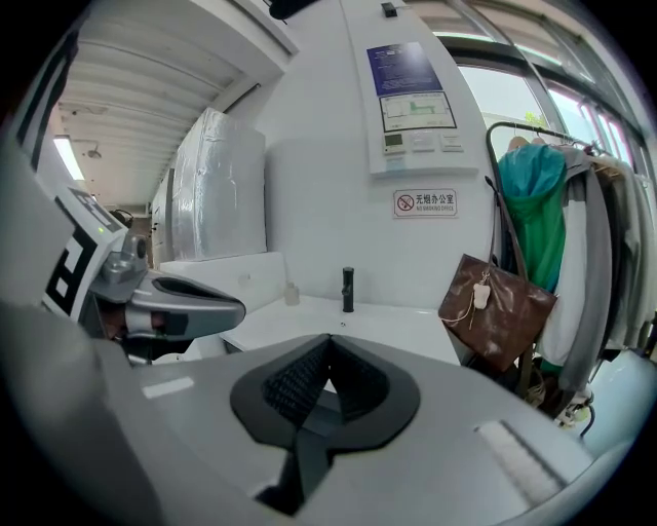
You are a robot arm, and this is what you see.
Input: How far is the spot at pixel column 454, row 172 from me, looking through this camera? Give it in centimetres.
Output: 44 cm
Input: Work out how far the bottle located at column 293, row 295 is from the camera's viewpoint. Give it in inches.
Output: 27 in
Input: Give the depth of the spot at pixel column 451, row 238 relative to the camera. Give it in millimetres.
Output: 492 mm
